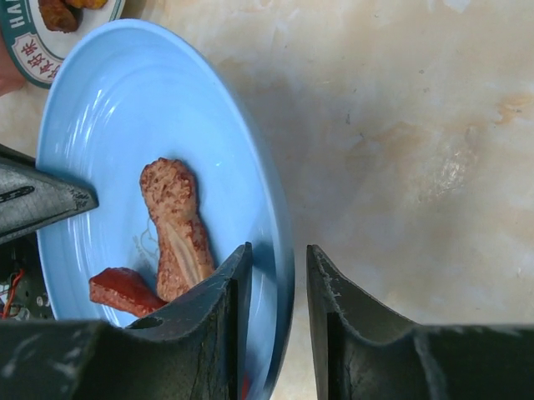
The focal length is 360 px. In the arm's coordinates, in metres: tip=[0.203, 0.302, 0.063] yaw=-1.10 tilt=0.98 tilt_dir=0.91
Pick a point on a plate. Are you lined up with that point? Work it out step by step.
Plate: pixel (142, 106)
Going straight down, the gripper lands at: (279, 252)
Error right in the picture ≈ -0.079 m
Error up in the picture ≈ 0.068 m
Picture right, in the arm's axes = (cos(yaw), sin(yaw)) = (cos(-1.10), sin(-1.10)) = (0.454, -0.891)
Picture up, in the arm's axes = (-sin(yaw), cos(yaw)) = (0.891, 0.454)
Move = error right × picture right + error up × picture up = -0.079 × (0.454, -0.891) + 0.068 × (0.891, 0.454) = (0.025, 0.101) m
New position = tip + move = (0.203, 0.302) + (0.025, 0.101) = (0.228, 0.403) m
Length of the move = √(0.025² + 0.101²) = 0.104 m
Lined up (within 0.02 m)? 0.104 ≥ 0.02, so no
